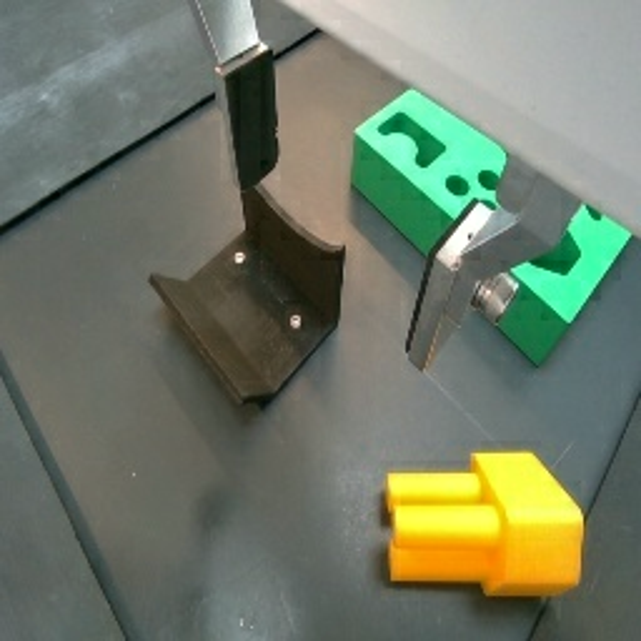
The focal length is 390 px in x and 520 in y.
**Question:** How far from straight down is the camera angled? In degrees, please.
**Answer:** 35°

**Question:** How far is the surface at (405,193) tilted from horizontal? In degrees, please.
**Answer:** 89°

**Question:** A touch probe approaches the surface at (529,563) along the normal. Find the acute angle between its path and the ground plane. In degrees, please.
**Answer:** 45°

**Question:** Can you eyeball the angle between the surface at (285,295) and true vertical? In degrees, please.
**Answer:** 89°

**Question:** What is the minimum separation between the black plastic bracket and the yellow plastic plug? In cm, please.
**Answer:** 9.5 centimeters

